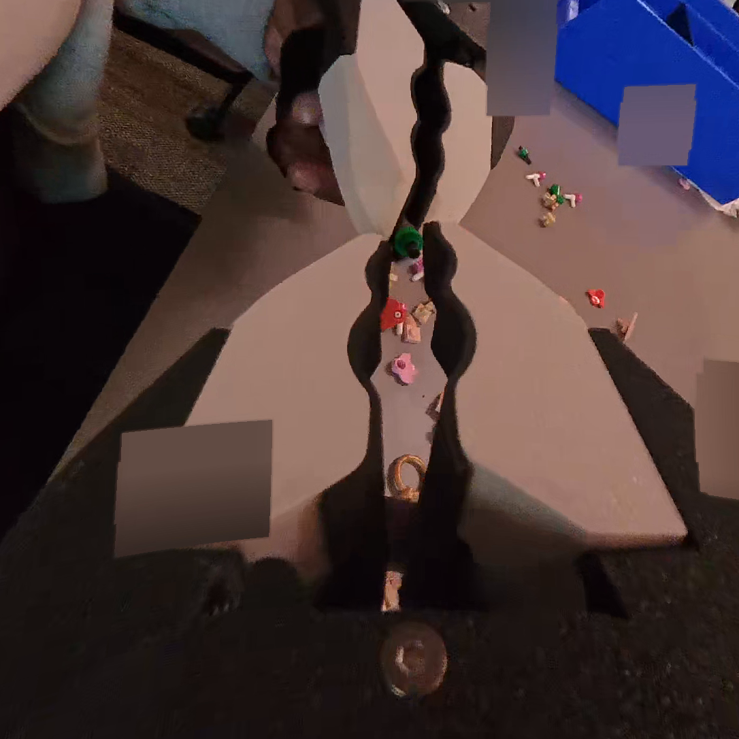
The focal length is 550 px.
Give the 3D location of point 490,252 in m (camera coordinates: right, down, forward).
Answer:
(0.026, -0.026, 0.111)

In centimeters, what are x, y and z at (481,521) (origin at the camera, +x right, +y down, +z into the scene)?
(1.5, 1.8, 7.3)

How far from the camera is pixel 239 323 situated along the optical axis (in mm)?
97

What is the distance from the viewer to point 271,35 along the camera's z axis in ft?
0.787

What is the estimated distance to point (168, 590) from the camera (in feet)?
0.213

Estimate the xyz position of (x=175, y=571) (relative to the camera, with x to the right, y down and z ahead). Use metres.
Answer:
(-0.020, 0.021, 0.067)

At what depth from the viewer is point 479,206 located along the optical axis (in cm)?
35.2

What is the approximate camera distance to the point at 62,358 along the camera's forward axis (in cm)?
32.3

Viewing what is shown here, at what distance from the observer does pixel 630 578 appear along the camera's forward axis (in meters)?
0.062

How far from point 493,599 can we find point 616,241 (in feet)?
1.040

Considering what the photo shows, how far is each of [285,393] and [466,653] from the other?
0.043m

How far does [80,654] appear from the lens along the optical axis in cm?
6.1

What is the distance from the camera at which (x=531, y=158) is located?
0.409 m

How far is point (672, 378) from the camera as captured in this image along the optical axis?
15.11 inches

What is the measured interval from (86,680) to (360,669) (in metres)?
0.024
